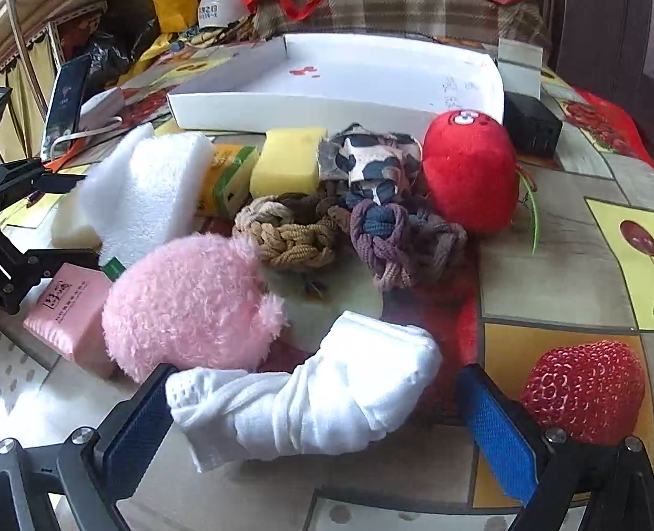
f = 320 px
Input: Find the distance between the black block at (531, 124) and the camera. Use meters. Return JSON.
Output: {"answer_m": 0.209}
Input: Find the distance between the pink fluffy ball at (192, 310) and the camera. Use meters. Return JSON.
Output: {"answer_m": 0.104}
Input: Find the distance between the rolled white sock at (318, 410) and the camera. Use meters. Return JSON.
Output: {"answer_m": 0.086}
